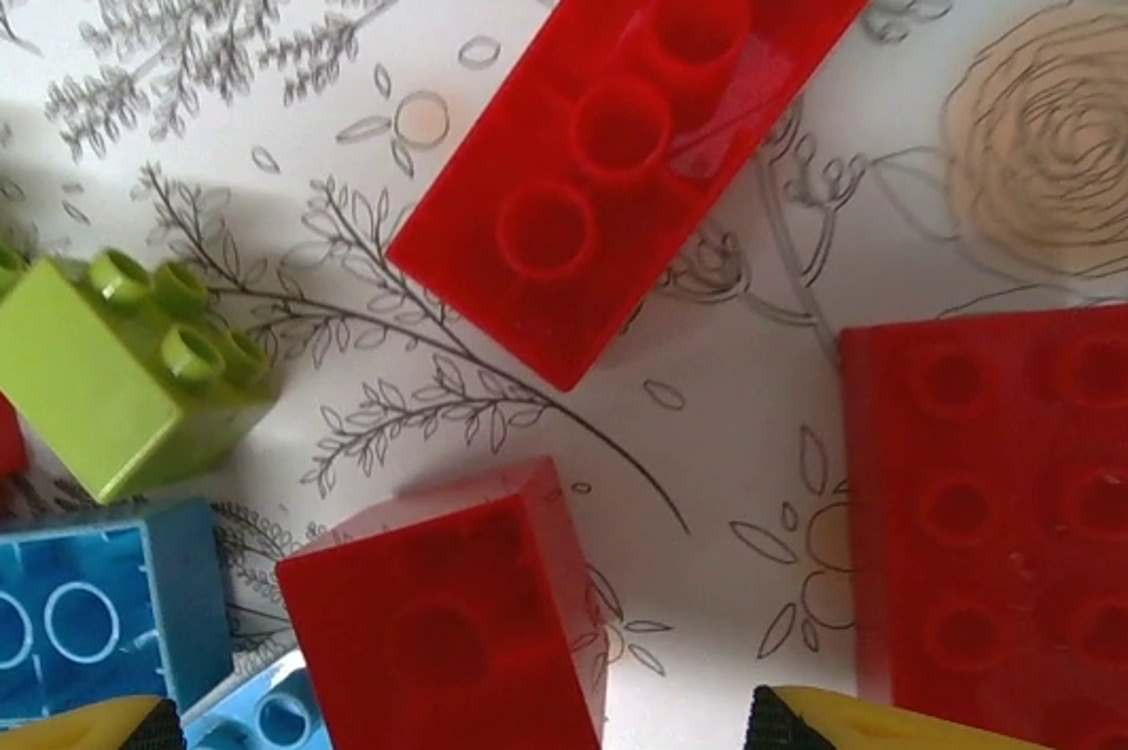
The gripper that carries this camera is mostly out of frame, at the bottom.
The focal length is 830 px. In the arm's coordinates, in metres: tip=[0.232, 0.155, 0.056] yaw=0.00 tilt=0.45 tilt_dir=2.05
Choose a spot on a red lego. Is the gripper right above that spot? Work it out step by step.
Red lego: pixel (446, 615)
Where the gripper would land: (473, 714)
Gap right in the image ~ -0.004 m
Gap up in the image ~ 0.011 m
Image right, in the arm's axes = (cos(yaw), sin(yaw)) = (cos(0.00), sin(0.00)) = (1.000, 0.000)
Image up, in the arm's axes = (-sin(yaw), cos(yaw)) = (0.000, 1.000)
Move = gap right * image right + gap up * image up = -0.004 * (1.000, 0.000) + 0.011 * (0.000, 1.000) = (-0.004, 0.011) m
Goal = tip + move = (0.232, 0.155) + (-0.004, 0.011) = (0.228, 0.166) m
Distance to move = sqrt((-0.004)**2 + 0.011**2) = 0.012 m
Lined up (within 0.02 m)? 0.012 < 0.02, so yes
